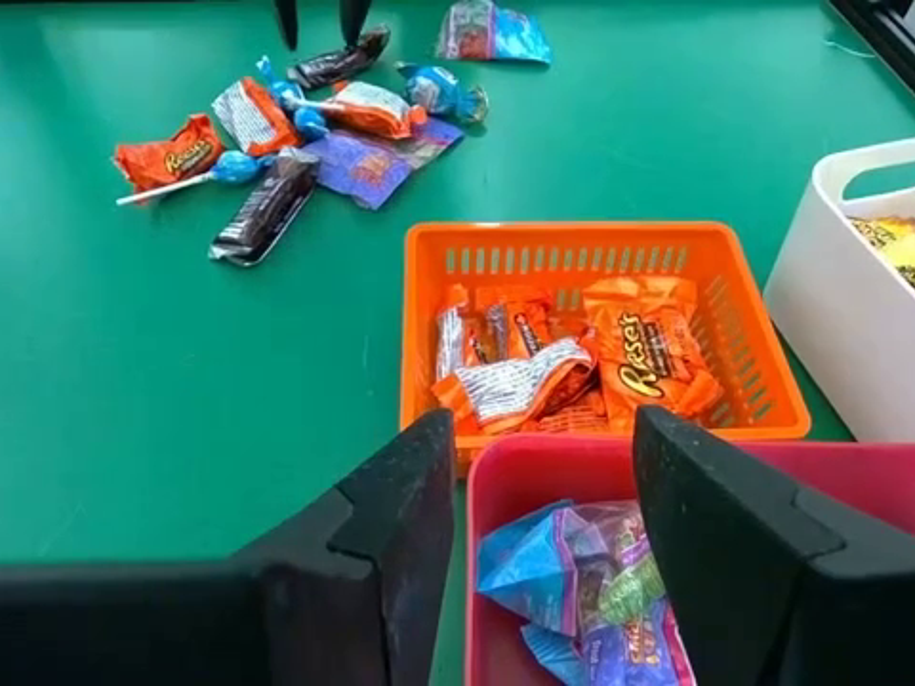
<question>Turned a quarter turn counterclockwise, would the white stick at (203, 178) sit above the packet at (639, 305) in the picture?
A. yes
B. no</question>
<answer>B. no</answer>
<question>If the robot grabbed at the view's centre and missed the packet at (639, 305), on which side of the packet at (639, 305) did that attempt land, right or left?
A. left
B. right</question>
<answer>A. left</answer>
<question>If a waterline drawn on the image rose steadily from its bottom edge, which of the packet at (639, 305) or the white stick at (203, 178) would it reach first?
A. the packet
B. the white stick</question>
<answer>A. the packet</answer>
